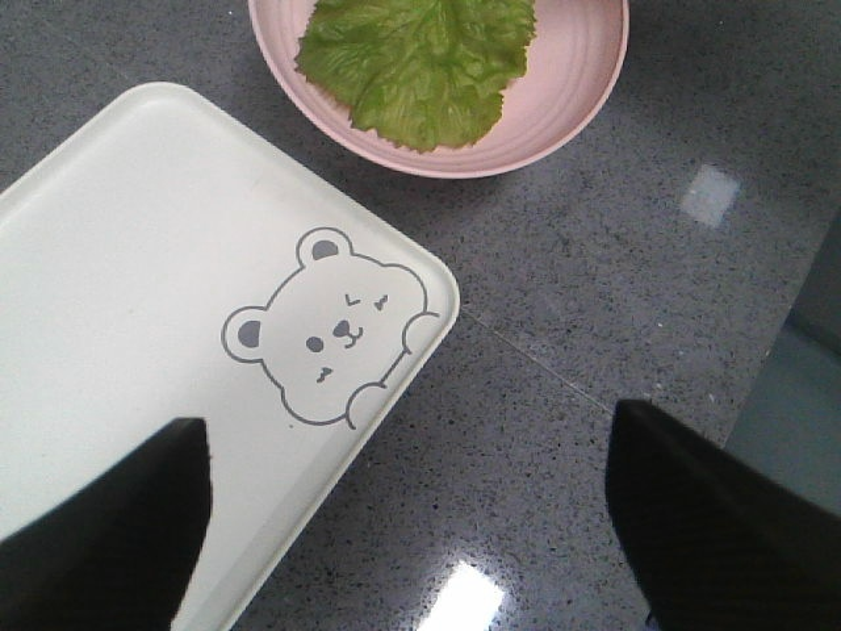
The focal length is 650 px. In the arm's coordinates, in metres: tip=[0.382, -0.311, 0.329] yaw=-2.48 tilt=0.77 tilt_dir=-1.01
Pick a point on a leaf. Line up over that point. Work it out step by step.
Leaf: at (421, 59)
Where the gripper would land: (348, 516)
Offset right in the picture ≈ 0.033 m
Offset up in the picture ≈ 0.261 m
Picture right, in the arm's axes = (cos(yaw), sin(yaw)) = (cos(-2.48), sin(-2.48)) = (-0.789, -0.614)
Picture up, in the arm's axes = (-sin(yaw), cos(yaw)) = (0.614, -0.789)
Move = offset right * picture right + offset up * picture up = 0.033 * (-0.789, -0.614) + 0.261 * (0.614, -0.789) = (0.134, -0.226) m
New position = tip + move = (0.382, -0.311) + (0.134, -0.226) = (0.516, -0.537) m
Distance to move = sqrt(0.134^2 + (-0.226)^2) = 0.263 m
Lined up to begin with (within 0.02 m)? 0.263 >= 0.02, so no
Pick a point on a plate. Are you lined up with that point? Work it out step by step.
Plate: at (552, 118)
Where the gripper would land: (348, 516)
Offset right in the picture ≈ 0.121 m
Offset up in the picture ≈ 0.240 m
Picture right, in the arm's axes = (cos(yaw), sin(yaw)) = (cos(-2.48), sin(-2.48)) = (-0.789, -0.614)
Picture up, in the arm's axes = (-sin(yaw), cos(yaw)) = (0.614, -0.789)
Move = offset right * picture right + offset up * picture up = 0.121 * (-0.789, -0.614) + 0.240 * (0.614, -0.789) = (0.052, -0.264) m
New position = tip + move = (0.382, -0.311) + (0.052, -0.264) = (0.434, -0.575) m
Distance to move = sqrt(0.052^2 + (-0.264)^2) = 0.269 m
Lined up (within 0.02 m)? 0.269 >= 0.02, so no
